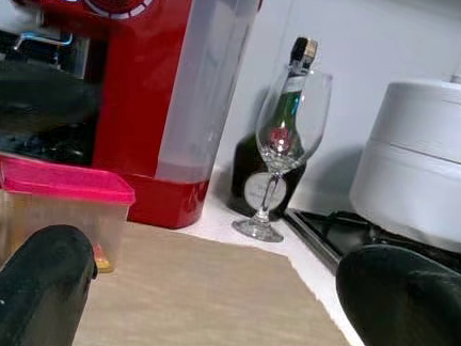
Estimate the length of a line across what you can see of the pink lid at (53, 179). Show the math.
Physical size ~ 9.2 cm
Edge pixels: (0, 173), (132, 188)
Apparent size = sqrt((132 - 0)**2 + (188 - 173)**2) = 133 px
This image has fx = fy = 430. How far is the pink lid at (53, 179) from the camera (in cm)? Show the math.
Distance from the camera = focal length * physical size / apparent size = 430 * 9.2 / 133 = 29.7 cm
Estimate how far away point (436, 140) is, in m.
0.48
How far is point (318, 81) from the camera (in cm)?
49.3
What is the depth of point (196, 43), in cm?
41.9
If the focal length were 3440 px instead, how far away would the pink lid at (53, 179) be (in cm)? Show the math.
Distance from the camera = focal length * physical size / apparent size = 3440 * 9.2 / 133 = 238.0 cm
